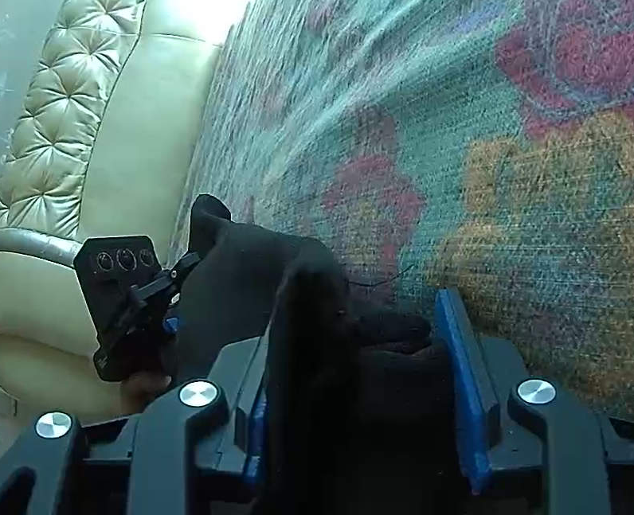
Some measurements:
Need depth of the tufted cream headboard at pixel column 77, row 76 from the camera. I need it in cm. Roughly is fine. The range from the camera to the tufted cream headboard at pixel column 77, row 76 is 127 centimeters.
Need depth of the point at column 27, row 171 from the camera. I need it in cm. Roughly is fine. The range from the camera to the point at column 27, row 171 is 124 centimeters.
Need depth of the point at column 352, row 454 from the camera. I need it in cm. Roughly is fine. The range from the camera to the point at column 352, row 454 is 10 centimeters.
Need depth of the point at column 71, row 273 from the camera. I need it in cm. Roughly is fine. The range from the camera to the point at column 71, row 273 is 120 centimeters.
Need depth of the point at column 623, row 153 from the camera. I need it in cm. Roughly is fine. The range from the camera to the point at column 623, row 153 is 8 centimeters.
